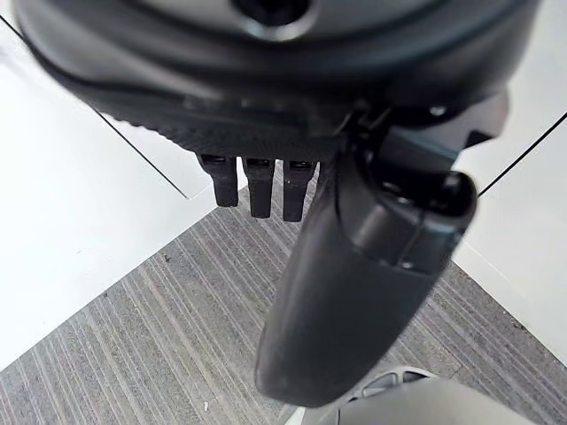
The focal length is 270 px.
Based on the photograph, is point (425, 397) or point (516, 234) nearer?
point (425, 397)

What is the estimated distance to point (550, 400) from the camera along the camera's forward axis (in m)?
0.507

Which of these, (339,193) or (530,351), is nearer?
(339,193)

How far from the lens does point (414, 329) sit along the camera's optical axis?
0.597 metres

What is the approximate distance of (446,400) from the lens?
0.137 metres

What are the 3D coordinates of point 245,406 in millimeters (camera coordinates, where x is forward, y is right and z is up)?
(576, -104, -393)

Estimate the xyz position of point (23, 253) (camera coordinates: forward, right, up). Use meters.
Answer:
(0.474, -0.480, -0.055)

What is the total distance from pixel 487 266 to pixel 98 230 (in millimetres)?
795

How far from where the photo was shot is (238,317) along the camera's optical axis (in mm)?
646

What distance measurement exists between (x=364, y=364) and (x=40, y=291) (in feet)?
2.459

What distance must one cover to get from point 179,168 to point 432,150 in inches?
23.26

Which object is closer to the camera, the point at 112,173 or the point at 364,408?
the point at 364,408

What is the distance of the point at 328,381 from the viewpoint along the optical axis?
0.252 feet

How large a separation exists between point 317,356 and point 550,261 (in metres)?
0.504

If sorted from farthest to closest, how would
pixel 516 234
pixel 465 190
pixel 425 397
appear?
pixel 516 234 → pixel 425 397 → pixel 465 190

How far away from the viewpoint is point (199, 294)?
2.225 feet

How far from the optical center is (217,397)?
1.926 feet

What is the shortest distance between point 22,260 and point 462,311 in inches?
34.68

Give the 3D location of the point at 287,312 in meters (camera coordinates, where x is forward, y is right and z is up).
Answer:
(0.068, -0.002, -0.023)

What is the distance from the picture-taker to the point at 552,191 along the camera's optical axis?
0.321 m

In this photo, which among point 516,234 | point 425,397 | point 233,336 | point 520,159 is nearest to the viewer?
point 425,397

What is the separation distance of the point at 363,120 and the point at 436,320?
26.16 inches

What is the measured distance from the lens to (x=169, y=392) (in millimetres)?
600
